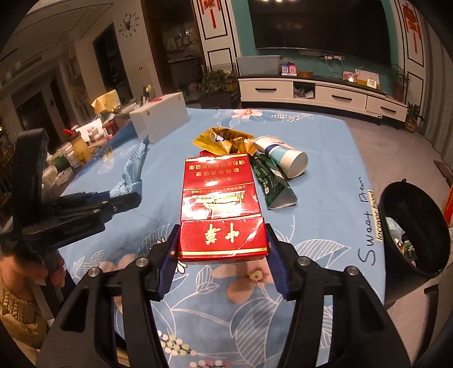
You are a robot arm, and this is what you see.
| camera range to the blue flowered cloth @ (220, 314) | 15.5 centimeters |
| the green wrapper @ (279, 194)/the red wrapper @ (222, 222) closer to camera | the red wrapper |
| true width of the red wrapper @ (222, 222) | 5.3 centimeters |
